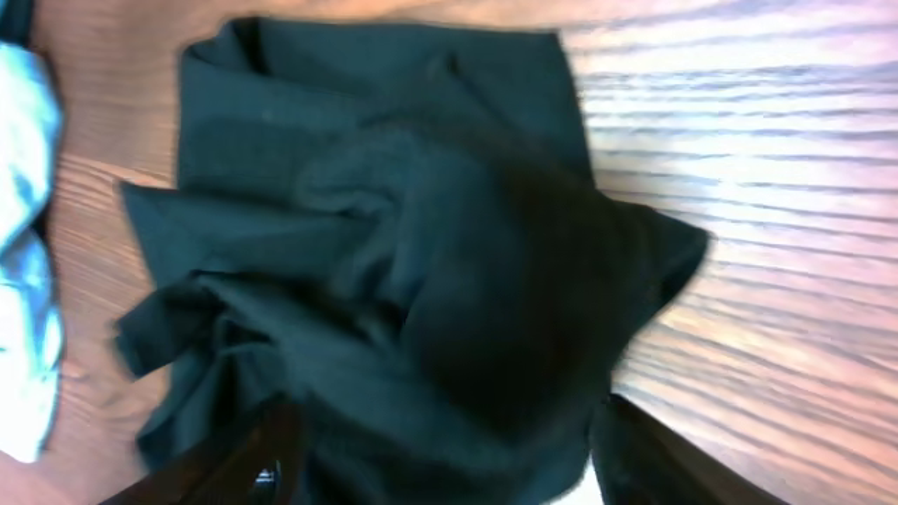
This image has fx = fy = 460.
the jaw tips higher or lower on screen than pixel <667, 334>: lower
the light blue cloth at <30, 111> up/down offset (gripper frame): 2.9 centimetres up
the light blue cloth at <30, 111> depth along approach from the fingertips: 24.8 centimetres
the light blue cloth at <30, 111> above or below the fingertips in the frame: above
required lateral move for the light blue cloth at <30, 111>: left
